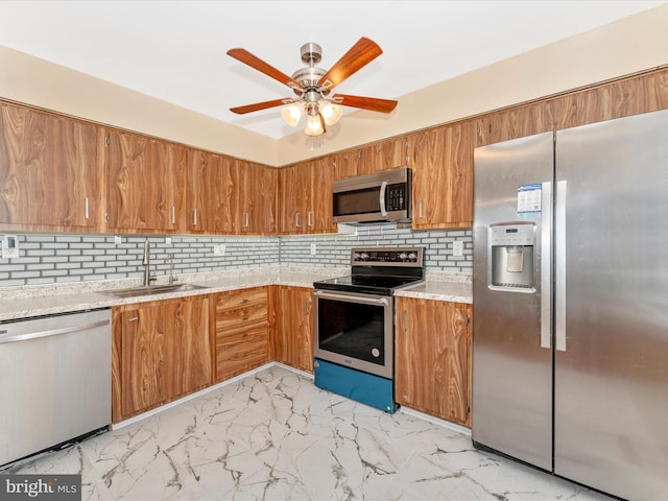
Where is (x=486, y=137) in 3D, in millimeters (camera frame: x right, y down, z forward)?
(1068, -791, 2170)

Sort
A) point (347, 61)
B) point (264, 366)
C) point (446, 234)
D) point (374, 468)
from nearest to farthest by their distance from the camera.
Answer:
point (347, 61) < point (374, 468) < point (446, 234) < point (264, 366)

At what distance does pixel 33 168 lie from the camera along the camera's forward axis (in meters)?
1.99

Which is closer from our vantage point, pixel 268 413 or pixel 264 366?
pixel 268 413

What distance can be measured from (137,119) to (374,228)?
2.22 m

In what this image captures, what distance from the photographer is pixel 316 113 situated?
1.80 m

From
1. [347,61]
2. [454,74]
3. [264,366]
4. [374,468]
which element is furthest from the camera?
[264,366]

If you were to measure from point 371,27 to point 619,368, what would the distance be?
2139 mm

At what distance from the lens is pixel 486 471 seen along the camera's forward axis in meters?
1.74

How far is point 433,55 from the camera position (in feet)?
6.63

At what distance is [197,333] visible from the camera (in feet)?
8.43

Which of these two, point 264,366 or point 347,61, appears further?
point 264,366

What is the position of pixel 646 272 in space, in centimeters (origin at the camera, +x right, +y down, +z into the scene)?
(138, 10, 137)

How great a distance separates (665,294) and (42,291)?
3.62 metres

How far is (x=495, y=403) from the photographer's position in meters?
1.81

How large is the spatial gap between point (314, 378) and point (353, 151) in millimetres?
2108

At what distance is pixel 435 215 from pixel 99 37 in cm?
244

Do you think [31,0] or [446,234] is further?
[446,234]

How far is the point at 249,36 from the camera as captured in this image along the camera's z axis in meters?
1.81

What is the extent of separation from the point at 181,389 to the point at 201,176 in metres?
1.84

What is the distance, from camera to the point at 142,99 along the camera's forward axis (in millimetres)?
2457

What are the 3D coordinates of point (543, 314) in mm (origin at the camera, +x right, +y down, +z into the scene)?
(1088, 334, 1616)

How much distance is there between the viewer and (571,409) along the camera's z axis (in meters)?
1.56
